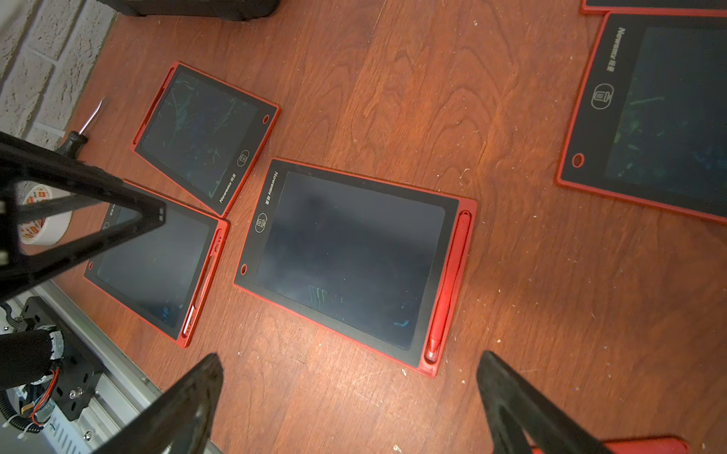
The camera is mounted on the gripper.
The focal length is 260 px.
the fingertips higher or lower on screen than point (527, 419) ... higher
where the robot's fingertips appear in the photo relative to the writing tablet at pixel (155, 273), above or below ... below
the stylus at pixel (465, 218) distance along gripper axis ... 13.4 cm
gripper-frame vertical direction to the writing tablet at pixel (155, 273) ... down
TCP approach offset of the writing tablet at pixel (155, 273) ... 19.1 cm
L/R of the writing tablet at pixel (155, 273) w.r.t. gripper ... left
